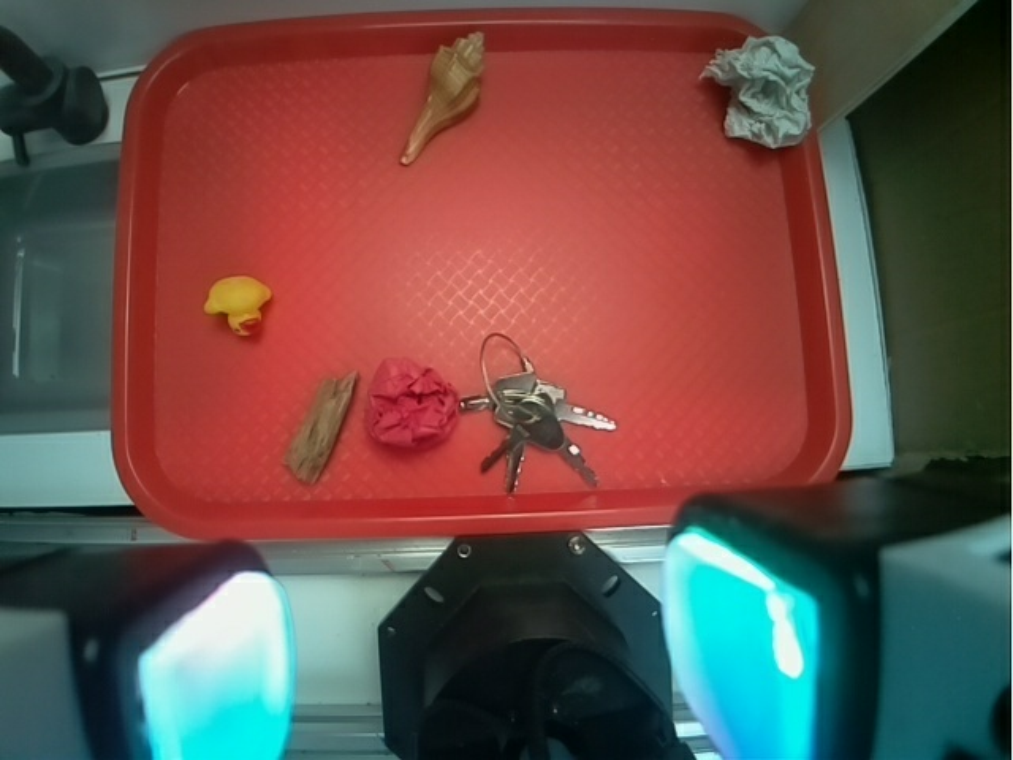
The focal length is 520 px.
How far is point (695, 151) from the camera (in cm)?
30.9
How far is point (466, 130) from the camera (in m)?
0.31
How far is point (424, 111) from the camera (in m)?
0.30
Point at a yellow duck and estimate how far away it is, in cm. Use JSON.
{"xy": [239, 303], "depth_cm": 27.9}
